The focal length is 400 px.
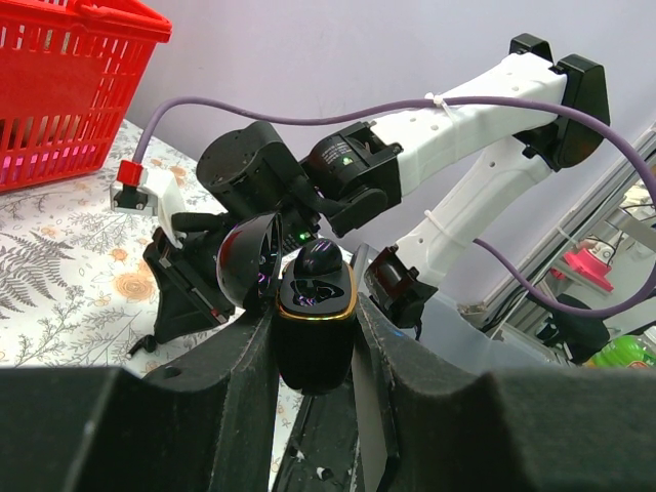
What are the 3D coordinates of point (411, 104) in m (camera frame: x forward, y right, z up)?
(0.382, 0.087, 0.139)

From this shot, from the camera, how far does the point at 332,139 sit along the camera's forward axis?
36.4 centimetres

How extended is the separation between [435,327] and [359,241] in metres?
0.238

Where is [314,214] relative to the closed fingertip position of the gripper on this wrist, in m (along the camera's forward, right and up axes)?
(0.216, -0.004, 0.050)

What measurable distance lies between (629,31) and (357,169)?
57.8cm

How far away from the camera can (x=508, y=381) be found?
0.034 meters

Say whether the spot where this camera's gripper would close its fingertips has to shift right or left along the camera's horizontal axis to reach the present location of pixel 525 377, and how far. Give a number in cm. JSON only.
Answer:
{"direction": "right", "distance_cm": 1.9}

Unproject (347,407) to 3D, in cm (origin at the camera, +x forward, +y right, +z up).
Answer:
(48.3, 3.4, -19.0)

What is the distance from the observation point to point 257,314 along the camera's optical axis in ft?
0.377

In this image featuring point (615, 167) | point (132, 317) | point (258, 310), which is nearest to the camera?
point (258, 310)

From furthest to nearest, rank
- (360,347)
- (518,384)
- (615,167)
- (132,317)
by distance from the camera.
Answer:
(615,167) > (132,317) > (360,347) > (518,384)

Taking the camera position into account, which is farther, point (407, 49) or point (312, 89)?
point (312, 89)

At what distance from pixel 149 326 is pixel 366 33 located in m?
0.575

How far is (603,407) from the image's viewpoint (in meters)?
0.033

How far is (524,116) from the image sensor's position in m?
0.379

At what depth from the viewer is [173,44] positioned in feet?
2.461

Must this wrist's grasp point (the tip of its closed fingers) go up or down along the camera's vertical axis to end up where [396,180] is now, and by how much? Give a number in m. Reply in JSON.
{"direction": "up", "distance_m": 0.077}

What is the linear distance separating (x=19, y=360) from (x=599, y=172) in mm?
852

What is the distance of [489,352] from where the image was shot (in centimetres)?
75.8

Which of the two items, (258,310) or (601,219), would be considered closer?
(258,310)

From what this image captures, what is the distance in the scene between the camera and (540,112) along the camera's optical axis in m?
0.382

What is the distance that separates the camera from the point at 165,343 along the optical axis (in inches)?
16.80

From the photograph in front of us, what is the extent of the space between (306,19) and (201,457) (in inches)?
29.88

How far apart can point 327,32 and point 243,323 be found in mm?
702

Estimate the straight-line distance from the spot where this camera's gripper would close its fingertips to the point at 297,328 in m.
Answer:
0.036

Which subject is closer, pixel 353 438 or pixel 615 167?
pixel 353 438

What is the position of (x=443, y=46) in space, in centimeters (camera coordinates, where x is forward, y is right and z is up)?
(66.1, 20.5, 33.7)
